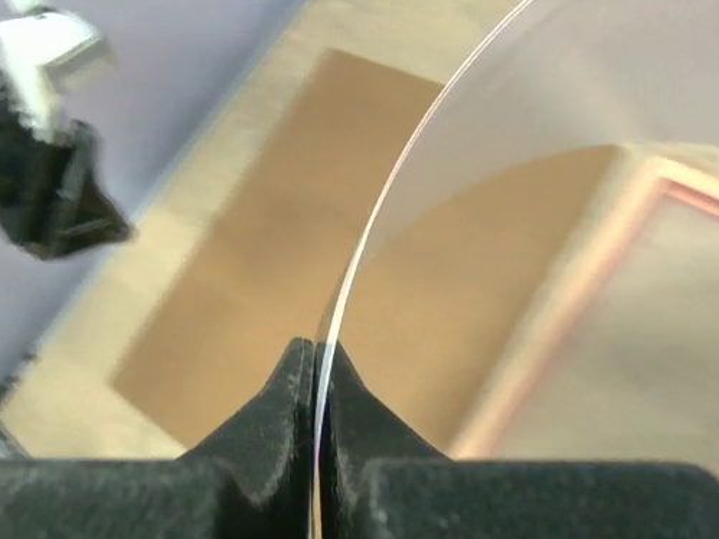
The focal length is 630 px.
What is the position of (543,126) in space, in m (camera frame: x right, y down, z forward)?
(0.053, -0.041, 0.185)

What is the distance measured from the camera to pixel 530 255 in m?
0.513

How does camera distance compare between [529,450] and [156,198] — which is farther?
[156,198]

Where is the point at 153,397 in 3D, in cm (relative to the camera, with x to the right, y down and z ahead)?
(-19.1, 11.8, 56.5)

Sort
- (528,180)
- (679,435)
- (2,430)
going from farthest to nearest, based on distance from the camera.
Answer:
1. (2,430)
2. (528,180)
3. (679,435)

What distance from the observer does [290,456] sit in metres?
0.080

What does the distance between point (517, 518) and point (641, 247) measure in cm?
50.4

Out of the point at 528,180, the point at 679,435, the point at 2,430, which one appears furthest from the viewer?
the point at 2,430

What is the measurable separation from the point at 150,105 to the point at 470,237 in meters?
0.368

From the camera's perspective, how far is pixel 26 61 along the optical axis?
35.9cm

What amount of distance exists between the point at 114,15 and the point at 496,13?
360mm

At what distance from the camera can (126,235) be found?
0.483 m

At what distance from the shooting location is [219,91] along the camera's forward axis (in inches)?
27.72

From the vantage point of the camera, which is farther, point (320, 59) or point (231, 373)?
point (320, 59)

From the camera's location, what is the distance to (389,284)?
1.763ft

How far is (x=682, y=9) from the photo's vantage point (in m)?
0.177

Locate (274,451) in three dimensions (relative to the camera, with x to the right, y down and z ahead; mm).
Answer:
(-11, 24, 80)

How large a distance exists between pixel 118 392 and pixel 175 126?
30.2 cm

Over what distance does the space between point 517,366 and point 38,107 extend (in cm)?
38.0

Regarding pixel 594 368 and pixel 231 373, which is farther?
pixel 231 373

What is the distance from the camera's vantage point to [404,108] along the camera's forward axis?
59.8cm

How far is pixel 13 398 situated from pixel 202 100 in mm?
380

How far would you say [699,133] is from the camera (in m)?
0.203
